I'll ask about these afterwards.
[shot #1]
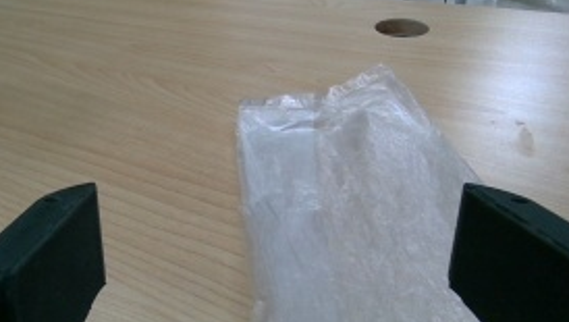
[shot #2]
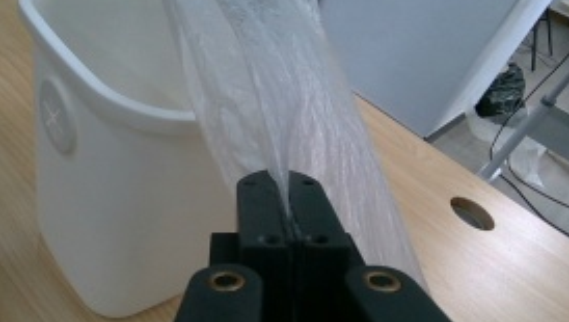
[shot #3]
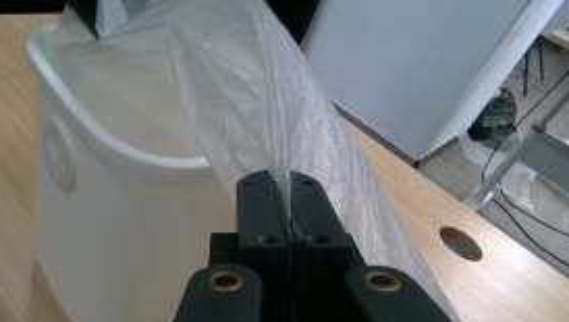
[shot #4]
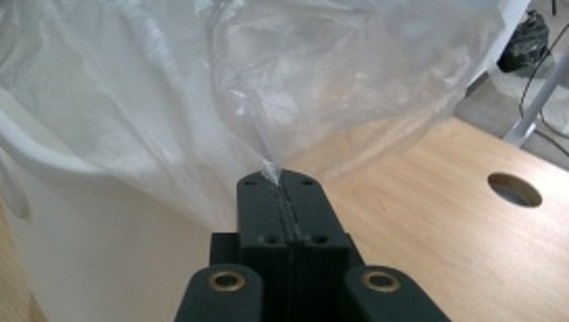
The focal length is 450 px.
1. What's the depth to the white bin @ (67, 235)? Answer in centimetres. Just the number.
14.7
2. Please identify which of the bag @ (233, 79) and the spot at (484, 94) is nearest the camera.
bag @ (233, 79)
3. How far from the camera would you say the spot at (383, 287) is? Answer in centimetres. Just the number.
7.2
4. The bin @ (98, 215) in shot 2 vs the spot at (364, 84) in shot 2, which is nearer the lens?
bin @ (98, 215) in shot 2
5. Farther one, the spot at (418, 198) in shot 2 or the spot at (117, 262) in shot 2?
spot at (418, 198) in shot 2
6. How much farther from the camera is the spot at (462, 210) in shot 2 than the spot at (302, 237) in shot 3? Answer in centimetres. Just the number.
41.6
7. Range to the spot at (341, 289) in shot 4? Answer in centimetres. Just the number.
7.3
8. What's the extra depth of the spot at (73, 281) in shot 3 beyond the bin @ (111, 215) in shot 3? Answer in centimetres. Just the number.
4.6
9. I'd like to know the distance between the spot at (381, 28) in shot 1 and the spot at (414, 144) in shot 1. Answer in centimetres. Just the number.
20.4
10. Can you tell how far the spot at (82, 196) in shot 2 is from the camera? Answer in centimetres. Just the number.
20.2
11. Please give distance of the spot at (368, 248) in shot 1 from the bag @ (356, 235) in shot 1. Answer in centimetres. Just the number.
1.0
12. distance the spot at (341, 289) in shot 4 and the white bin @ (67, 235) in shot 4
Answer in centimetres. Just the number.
11.2
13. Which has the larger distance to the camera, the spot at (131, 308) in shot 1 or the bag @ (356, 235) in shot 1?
bag @ (356, 235) in shot 1
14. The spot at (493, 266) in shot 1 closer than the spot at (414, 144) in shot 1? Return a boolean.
true
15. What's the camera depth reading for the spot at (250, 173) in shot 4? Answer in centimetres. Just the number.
12.2
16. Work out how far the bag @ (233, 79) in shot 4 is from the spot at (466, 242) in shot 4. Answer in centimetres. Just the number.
29.8
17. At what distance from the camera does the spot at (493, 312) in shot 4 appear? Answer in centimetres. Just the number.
32.1
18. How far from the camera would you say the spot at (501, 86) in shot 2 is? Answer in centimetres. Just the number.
244.4
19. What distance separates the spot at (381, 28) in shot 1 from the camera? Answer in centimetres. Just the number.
45.4
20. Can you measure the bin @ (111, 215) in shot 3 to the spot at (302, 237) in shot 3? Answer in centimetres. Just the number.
13.5
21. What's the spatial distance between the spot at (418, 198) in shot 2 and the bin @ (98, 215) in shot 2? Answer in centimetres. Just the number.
36.2
